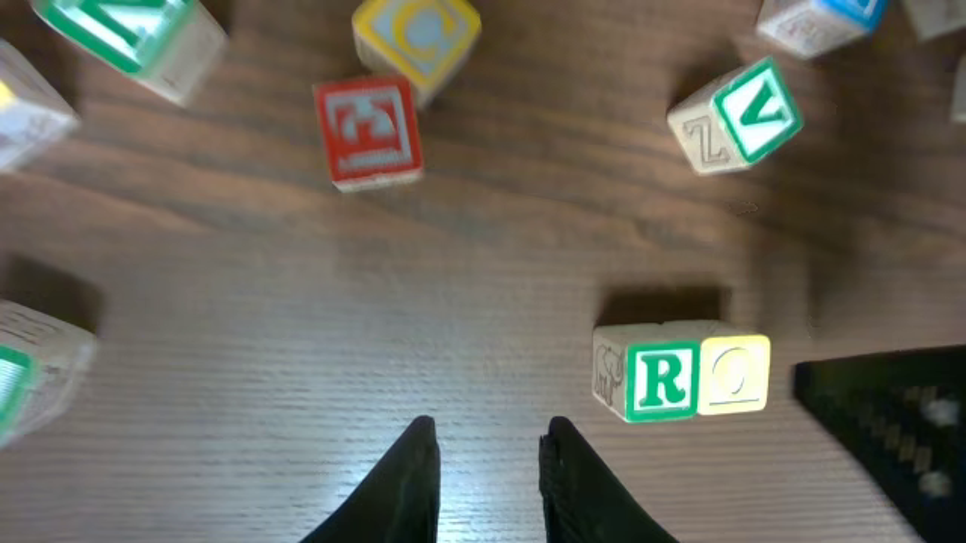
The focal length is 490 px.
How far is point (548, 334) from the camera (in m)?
0.201
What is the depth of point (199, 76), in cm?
16.3
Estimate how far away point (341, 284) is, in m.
0.183
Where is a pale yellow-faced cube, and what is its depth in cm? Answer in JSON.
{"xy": [735, 355], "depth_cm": 18.5}
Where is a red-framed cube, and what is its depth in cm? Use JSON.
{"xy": [367, 106], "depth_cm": 15.0}
